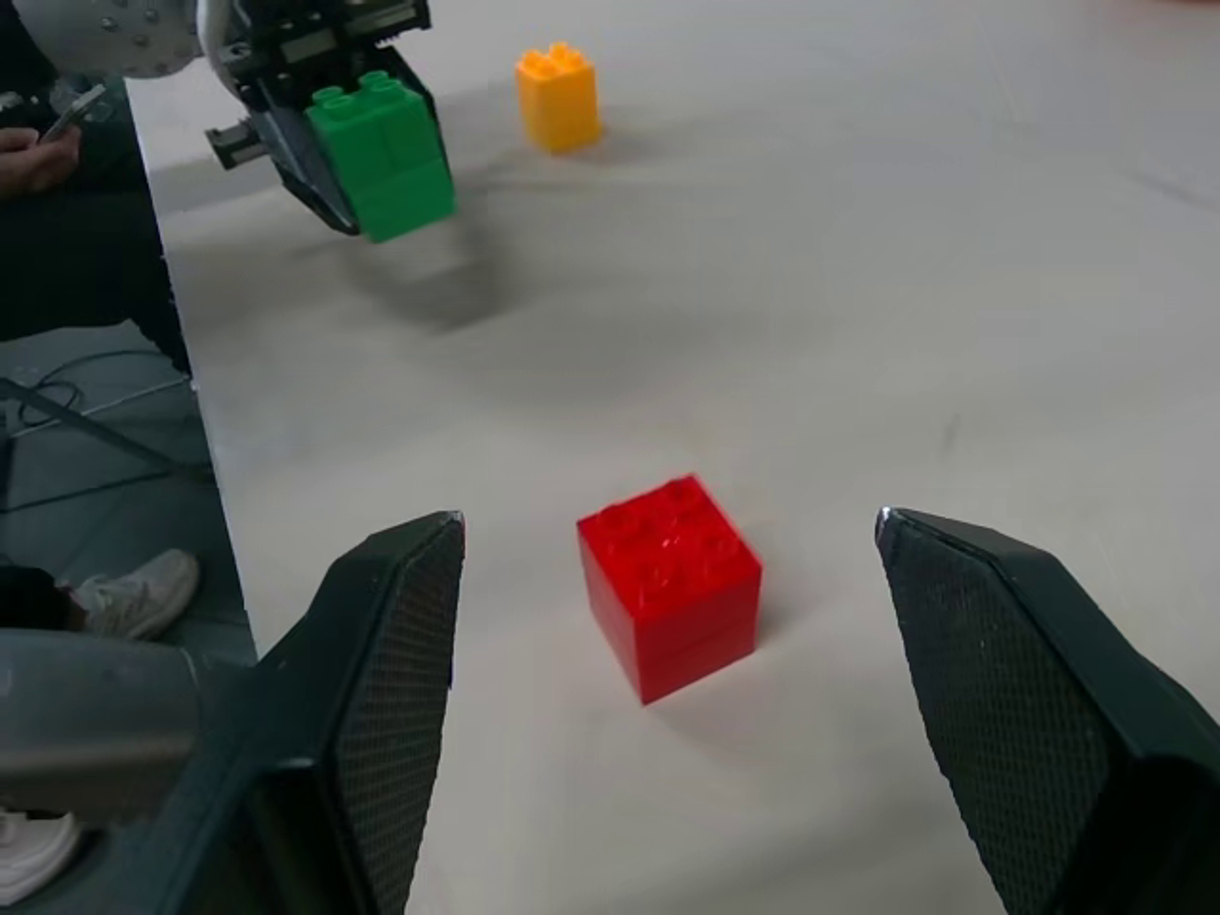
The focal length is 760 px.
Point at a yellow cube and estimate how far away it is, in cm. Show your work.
Pixel: (557, 94)
Endpoints: (552, 46), (565, 152)
Size in the image = √((565 − 552)² + (152 − 46)²) = 107 px
Real size ≈ 5.0 cm
Distance = focal length × real size / size in the image = 760 × 5.0 / 107 = 35.5 cm
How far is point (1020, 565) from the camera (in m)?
0.07
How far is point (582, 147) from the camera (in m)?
0.38
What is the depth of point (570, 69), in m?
0.36
